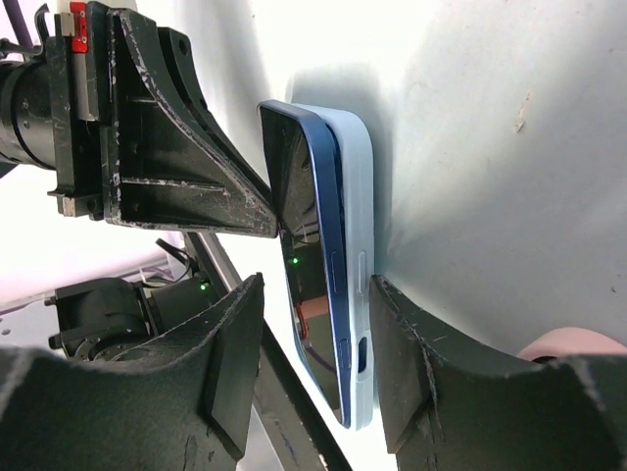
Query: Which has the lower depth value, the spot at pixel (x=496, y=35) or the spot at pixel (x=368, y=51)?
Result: the spot at pixel (x=496, y=35)
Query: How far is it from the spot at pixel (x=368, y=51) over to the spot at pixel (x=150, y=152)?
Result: 12.0 cm
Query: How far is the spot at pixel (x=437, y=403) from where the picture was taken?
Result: 6.2 cm
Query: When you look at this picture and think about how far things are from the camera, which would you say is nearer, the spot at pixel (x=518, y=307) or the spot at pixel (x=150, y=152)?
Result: the spot at pixel (x=518, y=307)
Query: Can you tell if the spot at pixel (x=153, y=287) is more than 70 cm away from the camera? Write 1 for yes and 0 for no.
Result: 0
